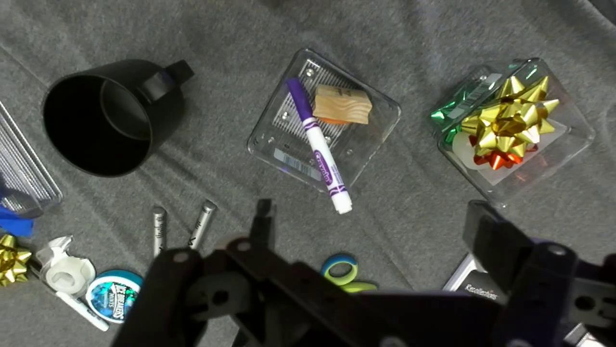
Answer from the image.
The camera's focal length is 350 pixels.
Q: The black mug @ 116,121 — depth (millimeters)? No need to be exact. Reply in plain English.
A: From the lens, the black mug @ 116,121 is about 353mm away.
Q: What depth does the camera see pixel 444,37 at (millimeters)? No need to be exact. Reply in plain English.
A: The depth at pixel 444,37 is 342mm.
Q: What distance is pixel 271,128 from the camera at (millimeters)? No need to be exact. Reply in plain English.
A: Pixel 271,128 is at a depth of 378mm.
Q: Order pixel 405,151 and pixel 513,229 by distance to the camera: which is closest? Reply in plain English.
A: Comparing how far pixel 405,151 and pixel 513,229 are from the camera, the nearer is pixel 513,229.
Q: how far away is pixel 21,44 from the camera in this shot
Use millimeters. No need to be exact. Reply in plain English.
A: The estimated depth of pixel 21,44 from the camera is 344mm.
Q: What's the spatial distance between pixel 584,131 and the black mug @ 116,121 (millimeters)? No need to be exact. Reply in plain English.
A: The estimated distance from the black mug @ 116,121 to pixel 584,131 is 437mm.
